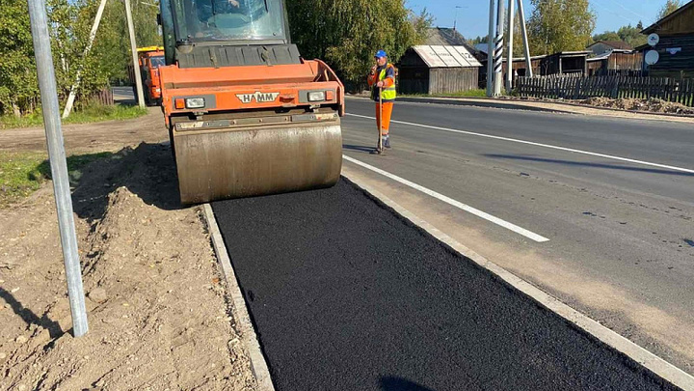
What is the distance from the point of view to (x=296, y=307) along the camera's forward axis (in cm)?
411

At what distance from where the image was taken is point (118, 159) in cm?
1134

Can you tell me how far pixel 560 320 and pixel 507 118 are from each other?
14.6 metres

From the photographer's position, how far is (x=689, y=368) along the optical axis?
125 inches

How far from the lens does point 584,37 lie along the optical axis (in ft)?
176

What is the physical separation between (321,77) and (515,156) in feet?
15.2

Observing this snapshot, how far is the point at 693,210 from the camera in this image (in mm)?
6328

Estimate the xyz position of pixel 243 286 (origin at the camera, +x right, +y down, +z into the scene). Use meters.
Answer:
(-0.87, 0.76, 4.53)

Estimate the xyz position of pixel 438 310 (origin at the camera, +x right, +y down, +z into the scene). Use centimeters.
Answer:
(66, 83, 393)

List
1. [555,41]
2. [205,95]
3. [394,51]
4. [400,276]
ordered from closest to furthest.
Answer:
[400,276]
[205,95]
[394,51]
[555,41]

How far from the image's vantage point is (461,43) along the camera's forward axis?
2100 inches

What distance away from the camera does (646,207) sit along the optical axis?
259 inches

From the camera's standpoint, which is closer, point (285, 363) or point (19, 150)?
point (285, 363)

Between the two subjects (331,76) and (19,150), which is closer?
(331,76)

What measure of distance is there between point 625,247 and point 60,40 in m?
22.0

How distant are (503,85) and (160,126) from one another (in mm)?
25446

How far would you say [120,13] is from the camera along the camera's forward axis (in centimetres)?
5634

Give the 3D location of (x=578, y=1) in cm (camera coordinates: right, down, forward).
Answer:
(2203, -1841, 5125)

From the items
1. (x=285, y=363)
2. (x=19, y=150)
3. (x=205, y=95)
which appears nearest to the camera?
(x=285, y=363)

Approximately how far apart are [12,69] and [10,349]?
759 inches

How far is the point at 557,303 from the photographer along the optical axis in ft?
13.0

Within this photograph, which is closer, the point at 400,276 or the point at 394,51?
the point at 400,276

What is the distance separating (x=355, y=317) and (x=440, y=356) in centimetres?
77
